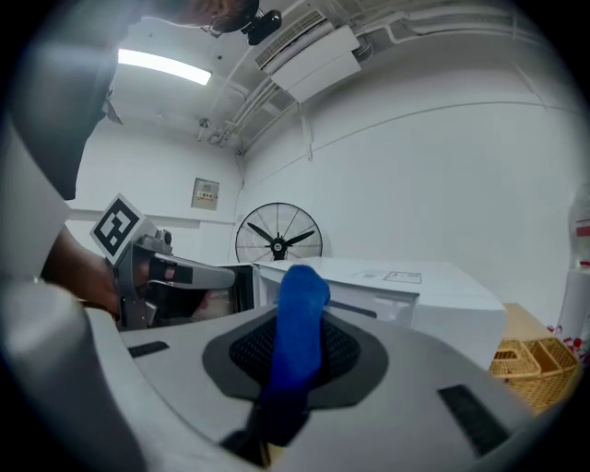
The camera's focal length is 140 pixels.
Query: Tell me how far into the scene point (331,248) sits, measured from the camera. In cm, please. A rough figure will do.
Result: The depth is 128cm.
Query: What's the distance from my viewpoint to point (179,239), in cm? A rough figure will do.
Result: Roughly 194cm from the viewpoint.
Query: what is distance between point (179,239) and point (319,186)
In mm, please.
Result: Roughly 2354mm in a straight line.
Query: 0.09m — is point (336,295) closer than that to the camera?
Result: No.
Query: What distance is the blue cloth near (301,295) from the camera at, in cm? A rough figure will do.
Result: Around 9cm.
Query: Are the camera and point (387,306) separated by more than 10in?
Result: No.
